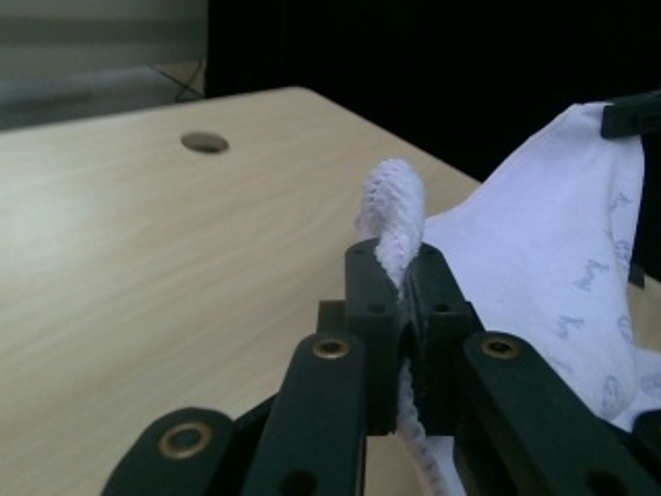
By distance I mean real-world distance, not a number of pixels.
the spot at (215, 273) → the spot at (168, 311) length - 47 millimetres.
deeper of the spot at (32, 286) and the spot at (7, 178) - The spot at (7, 178).
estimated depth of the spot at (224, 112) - 545 millimetres.
